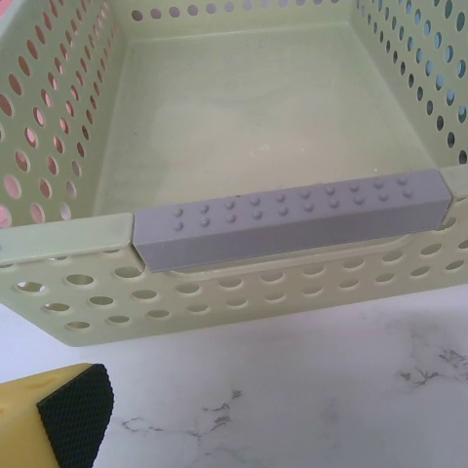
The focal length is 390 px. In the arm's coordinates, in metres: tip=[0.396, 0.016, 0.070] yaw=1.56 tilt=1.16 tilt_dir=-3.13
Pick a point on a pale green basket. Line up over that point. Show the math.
Pale green basket: at (124, 106)
Spot straight below the gripper: (300, 440)
Offset right in the image ≈ -0.119 m
Offset up in the image ≈ 0.203 m
Image right, in the arm's axes = (cos(yaw), sin(yaw)) = (cos(1.56), sin(1.56)) = (0.011, 1.000)
Image up, in the arm's axes = (-sin(yaw), cos(yaw)) = (-1.000, 0.011)
Move = offset right · image right + offset up · image up = -0.119 · (0.011, 1.000) + 0.203 · (-1.000, 0.011) = (-0.204, -0.117) m
Goal = tip + move = (0.396, 0.016) + (-0.204, -0.117) = (0.192, -0.101) m
Distance to move = √((-0.204)² + (-0.117)²) = 0.235 m
Lined up before the move (within 0.02 m)? 0.235 ≥ 0.02, so no
